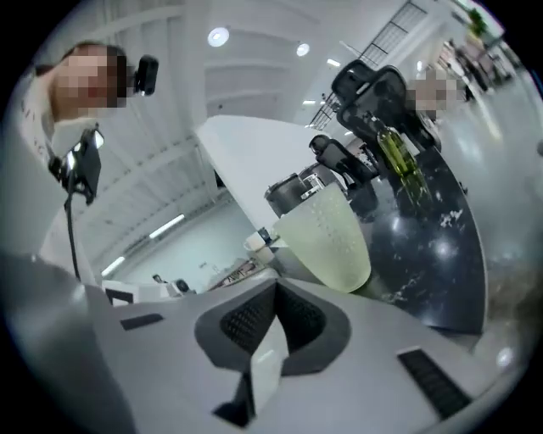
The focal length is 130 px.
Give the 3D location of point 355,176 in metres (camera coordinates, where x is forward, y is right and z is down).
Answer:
(1.210, 0.889, -0.412)

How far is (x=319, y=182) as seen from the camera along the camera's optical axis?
2.044ft

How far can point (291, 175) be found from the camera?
168.2 centimetres

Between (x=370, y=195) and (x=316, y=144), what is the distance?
3.668 feet

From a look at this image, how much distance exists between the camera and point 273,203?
168.2cm

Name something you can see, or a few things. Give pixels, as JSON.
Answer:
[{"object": "cup", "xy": [327, 240]}]

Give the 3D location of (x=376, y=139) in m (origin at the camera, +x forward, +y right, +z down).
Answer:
(0.627, 0.670, -0.492)

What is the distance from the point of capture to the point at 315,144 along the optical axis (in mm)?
1229

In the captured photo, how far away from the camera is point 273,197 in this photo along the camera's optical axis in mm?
1637

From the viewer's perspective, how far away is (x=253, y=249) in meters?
0.66

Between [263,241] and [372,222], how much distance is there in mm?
578

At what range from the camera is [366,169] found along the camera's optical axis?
107.5 centimetres

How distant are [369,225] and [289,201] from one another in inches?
55.63

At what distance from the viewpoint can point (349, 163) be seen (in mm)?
1144
